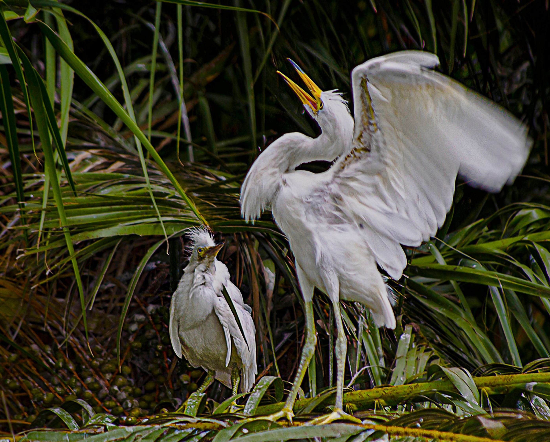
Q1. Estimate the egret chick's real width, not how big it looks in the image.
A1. About 4.9 in across.

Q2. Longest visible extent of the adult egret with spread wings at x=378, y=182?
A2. Around 20.7 in, longest side.

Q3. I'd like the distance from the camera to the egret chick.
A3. Depth: 43.6 in.

